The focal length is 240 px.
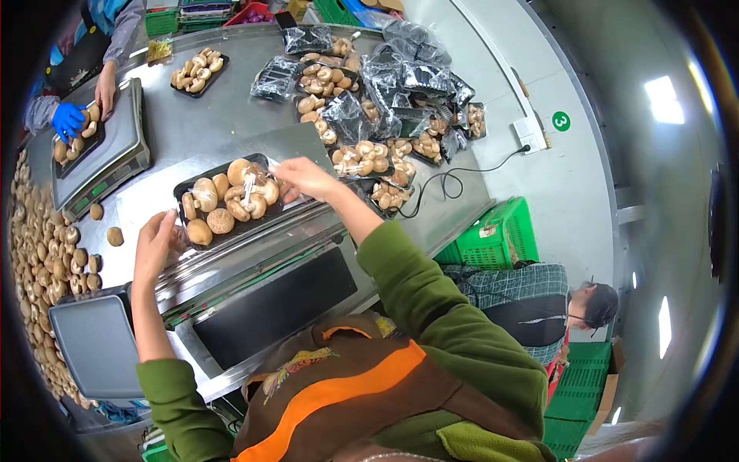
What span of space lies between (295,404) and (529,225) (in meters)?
1.347

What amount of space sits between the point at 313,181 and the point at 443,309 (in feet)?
0.986

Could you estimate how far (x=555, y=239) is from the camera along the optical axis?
0.994 m

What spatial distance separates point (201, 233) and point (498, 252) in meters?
1.022

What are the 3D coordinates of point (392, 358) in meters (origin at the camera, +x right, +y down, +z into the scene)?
(0.027, 0.146, 0.225)

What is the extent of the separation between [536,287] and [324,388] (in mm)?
722

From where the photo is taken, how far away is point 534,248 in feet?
3.608

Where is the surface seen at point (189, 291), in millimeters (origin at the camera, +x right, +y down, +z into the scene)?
(-320, 122, 323)

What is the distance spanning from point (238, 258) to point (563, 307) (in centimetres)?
90.7

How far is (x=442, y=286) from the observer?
0.324 m

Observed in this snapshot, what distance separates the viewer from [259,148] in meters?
0.436

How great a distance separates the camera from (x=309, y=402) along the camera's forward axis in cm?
16.7

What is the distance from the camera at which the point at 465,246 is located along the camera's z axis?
104.0 centimetres

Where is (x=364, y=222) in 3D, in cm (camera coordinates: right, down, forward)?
(-0.7, -0.2, 41.9)

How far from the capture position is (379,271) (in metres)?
0.404

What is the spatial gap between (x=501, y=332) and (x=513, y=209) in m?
0.875

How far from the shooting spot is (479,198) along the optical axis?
1.177 m

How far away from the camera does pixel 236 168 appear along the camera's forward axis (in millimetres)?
363
